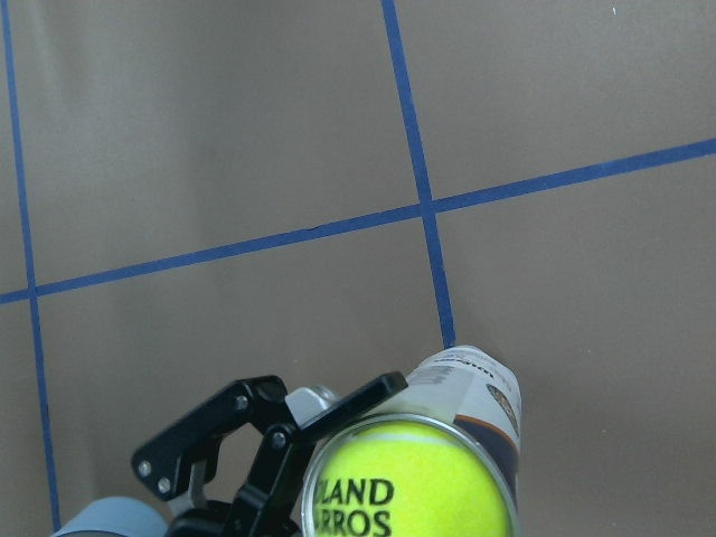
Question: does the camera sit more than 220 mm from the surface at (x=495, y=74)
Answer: Yep.

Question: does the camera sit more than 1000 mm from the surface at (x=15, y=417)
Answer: Nope.

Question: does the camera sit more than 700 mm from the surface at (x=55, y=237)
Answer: Nope.

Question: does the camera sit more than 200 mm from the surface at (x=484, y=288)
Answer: Yep.

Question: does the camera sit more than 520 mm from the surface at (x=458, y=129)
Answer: Nope.

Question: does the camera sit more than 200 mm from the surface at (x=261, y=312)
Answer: Yep.

